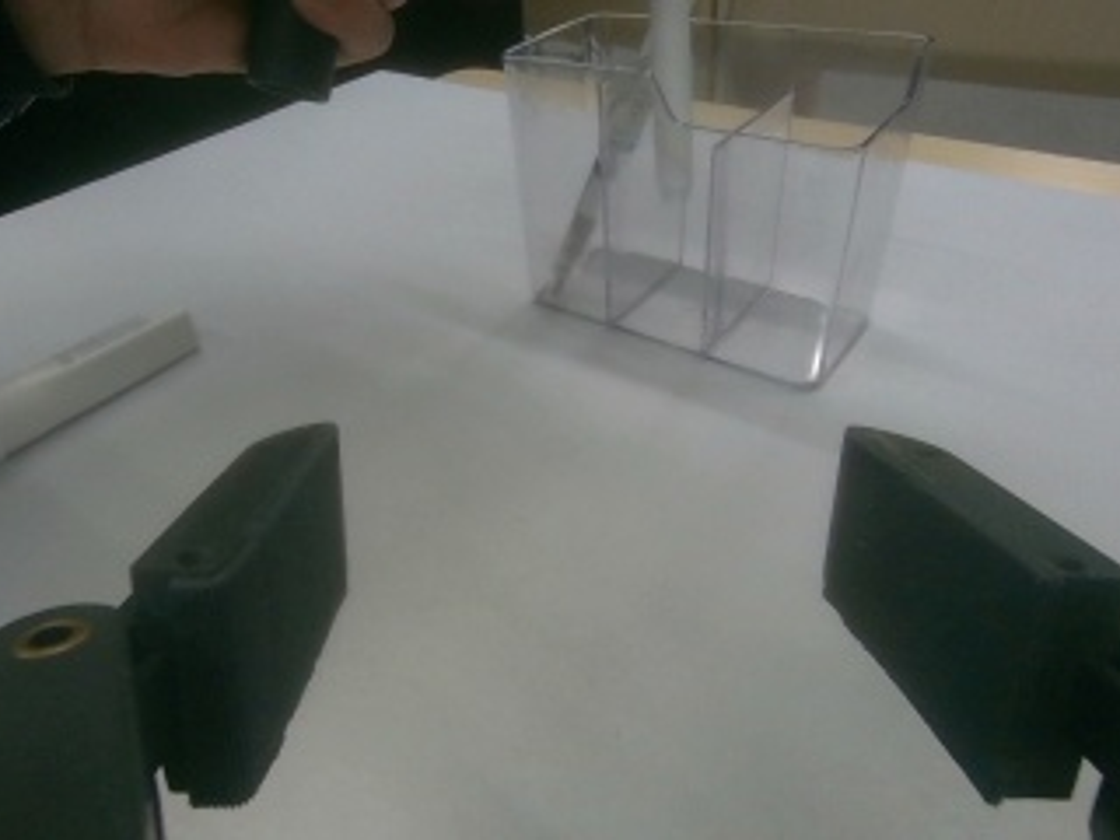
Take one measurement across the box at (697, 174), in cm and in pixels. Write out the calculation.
Physical size: about 13.1 cm
Endpoints: (517, 135), (889, 217)
Size in pixels = sqrt((889 - 517)^2 + (217 - 135)^2) = 381 px
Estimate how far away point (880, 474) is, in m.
0.086
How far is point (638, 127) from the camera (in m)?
0.247
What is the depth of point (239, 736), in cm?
6.9
